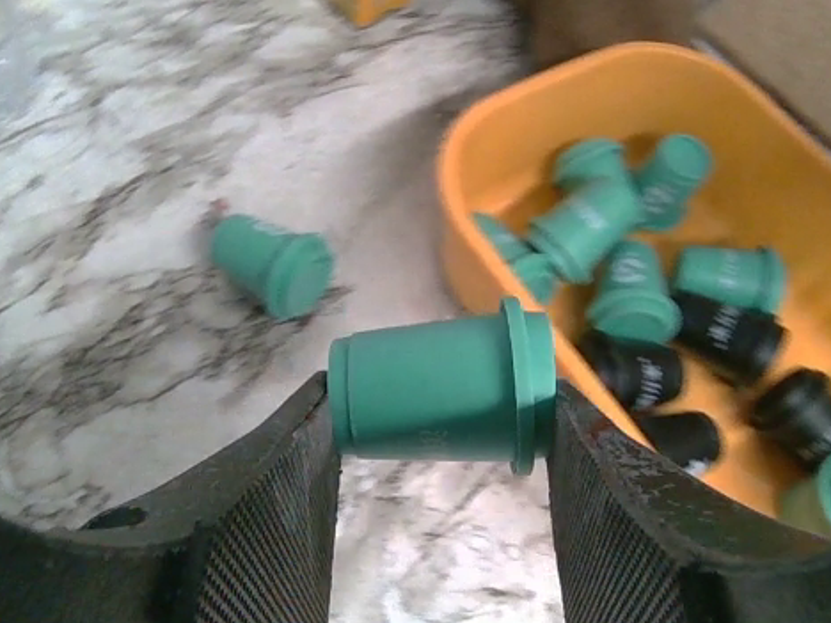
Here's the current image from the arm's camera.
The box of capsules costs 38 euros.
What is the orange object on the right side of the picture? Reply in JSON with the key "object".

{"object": "open container"}

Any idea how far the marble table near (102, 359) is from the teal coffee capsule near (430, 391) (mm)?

191

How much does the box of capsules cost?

The box of capsules costs 38 euros.

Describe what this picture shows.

A gripper holds a green capsule above a white and grey marbled surface, with another green capsule lying nearby and an orange container of green and black capsules on the right.

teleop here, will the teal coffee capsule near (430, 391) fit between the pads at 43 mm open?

yep

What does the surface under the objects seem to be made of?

It seems to be made of marble, or something with a marble pattern.

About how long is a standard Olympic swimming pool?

50 metres

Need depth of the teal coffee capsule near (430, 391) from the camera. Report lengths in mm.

130

